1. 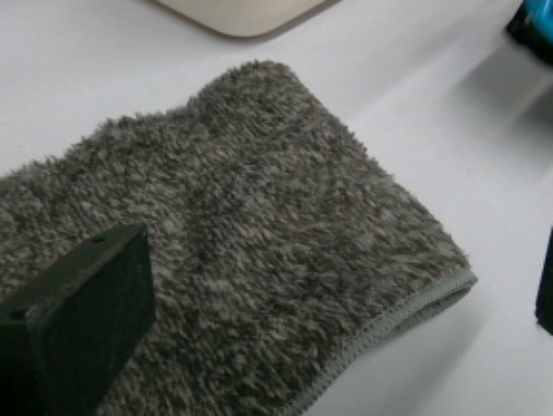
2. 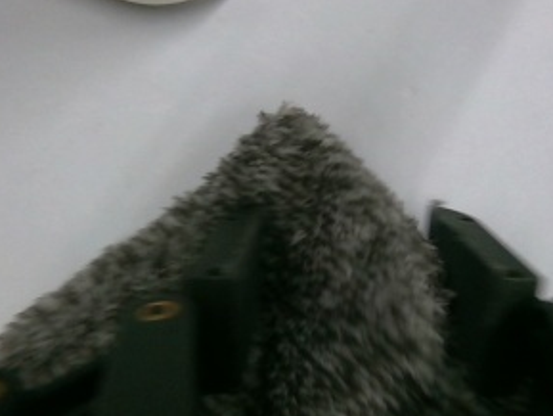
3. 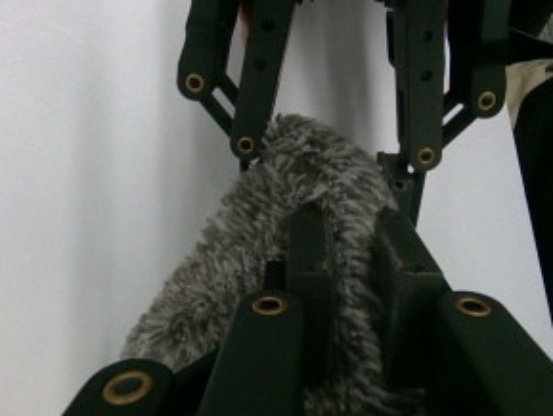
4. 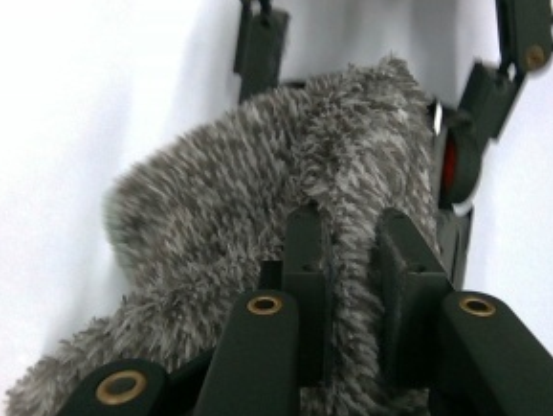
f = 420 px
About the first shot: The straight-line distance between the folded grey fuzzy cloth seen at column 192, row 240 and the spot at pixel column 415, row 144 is fourteen centimetres.
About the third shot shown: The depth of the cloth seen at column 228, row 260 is ten centimetres.
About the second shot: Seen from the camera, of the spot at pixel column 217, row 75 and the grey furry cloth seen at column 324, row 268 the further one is the spot at pixel column 217, row 75.
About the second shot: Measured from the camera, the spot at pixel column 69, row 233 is twelve centimetres away.
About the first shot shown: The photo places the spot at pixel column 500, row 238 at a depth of eighteen centimetres.
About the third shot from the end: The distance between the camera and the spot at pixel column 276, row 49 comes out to fourteen centimetres.
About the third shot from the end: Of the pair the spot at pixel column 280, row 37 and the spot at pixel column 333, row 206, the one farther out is the spot at pixel column 280, row 37.
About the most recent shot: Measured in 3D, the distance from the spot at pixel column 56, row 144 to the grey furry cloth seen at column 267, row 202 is twelve centimetres.
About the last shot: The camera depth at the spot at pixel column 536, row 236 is fifteen centimetres.
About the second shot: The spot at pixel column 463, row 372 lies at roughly seven centimetres from the camera.
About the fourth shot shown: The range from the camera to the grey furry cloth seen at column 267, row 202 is ten centimetres.
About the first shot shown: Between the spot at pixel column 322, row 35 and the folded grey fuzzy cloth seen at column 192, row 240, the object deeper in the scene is the spot at pixel column 322, row 35.
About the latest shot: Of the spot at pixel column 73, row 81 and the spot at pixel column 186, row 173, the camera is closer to the spot at pixel column 186, row 173.
